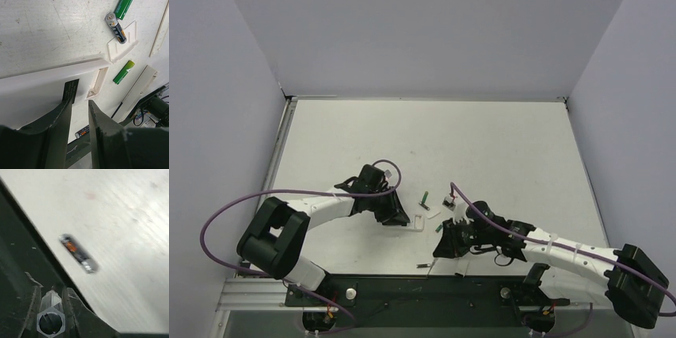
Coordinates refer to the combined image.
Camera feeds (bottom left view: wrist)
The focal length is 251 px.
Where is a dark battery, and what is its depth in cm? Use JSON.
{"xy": [79, 253], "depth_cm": 22.5}
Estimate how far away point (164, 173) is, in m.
0.170
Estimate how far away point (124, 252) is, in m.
0.196
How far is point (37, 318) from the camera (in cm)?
10.8
